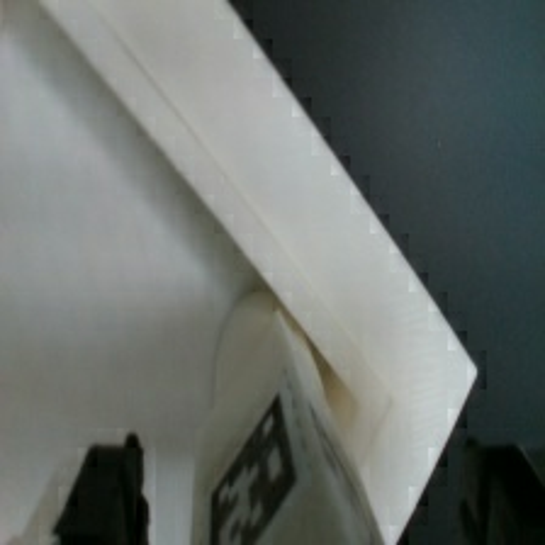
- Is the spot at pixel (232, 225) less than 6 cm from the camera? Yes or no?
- no
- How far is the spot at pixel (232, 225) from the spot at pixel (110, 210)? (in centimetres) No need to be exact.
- 5 cm
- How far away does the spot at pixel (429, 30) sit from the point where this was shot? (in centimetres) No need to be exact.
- 13 cm
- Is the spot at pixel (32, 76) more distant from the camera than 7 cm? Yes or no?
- yes
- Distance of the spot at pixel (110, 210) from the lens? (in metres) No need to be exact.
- 0.12 m
